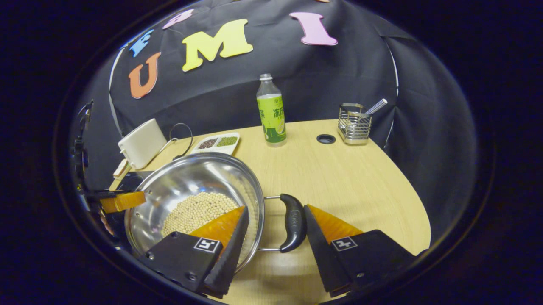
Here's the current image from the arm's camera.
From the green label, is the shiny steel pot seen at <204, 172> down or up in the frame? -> Down.
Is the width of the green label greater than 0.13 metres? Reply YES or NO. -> NO.
